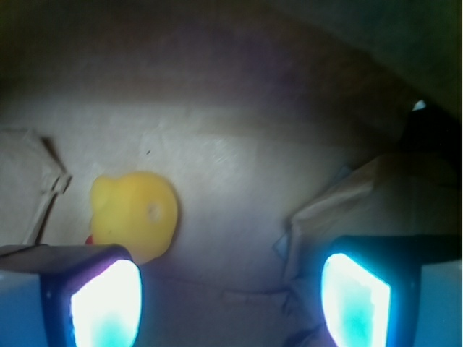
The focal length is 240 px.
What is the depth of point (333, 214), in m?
0.10
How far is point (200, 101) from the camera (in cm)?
9.6
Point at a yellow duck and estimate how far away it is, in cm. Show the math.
Pixel: (134, 212)
Edges: (133, 172), (135, 261)
Span in pixels = sqrt((135 - 133)^2 + (261 - 172)^2) = 89 px
Real span ≈ 3.0 cm
Distance = focal length * real span / span in pixels = 240 * 3.0 / 89 = 8.1 cm
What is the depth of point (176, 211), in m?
0.09
